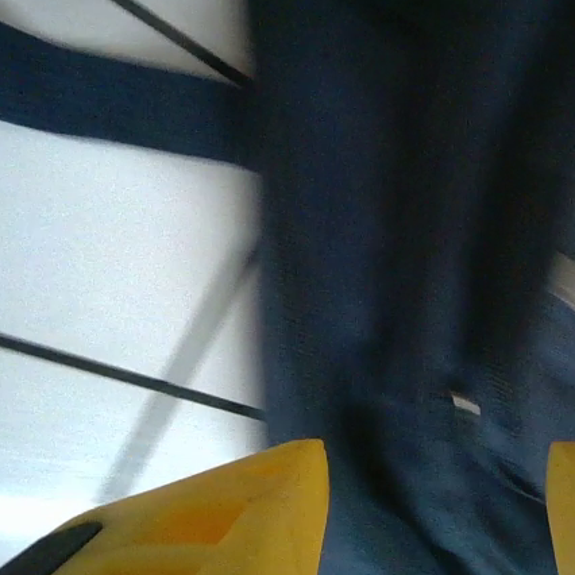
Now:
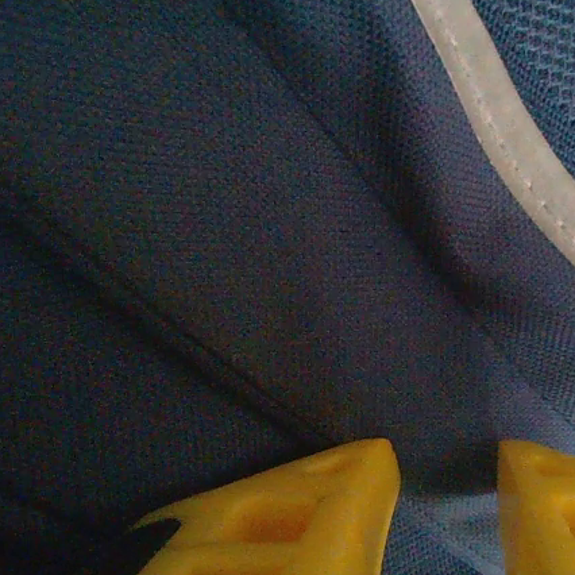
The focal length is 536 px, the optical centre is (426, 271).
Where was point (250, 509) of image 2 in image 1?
on the gripper
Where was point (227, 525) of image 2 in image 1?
on the gripper
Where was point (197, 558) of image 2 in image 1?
on the gripper
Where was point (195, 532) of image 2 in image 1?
on the gripper
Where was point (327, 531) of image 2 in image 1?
on the gripper
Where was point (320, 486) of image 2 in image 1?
on the gripper
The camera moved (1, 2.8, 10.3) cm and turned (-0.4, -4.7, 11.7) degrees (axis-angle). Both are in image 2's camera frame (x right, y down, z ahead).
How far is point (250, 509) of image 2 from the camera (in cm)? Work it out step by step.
Match in image 1: it moves with the camera, so can't triangulate
Depth by eye ~ 7.1 cm
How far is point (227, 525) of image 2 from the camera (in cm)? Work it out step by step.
Match in image 1: it moves with the camera, so can't triangulate
Depth by eye ~ 6.6 cm
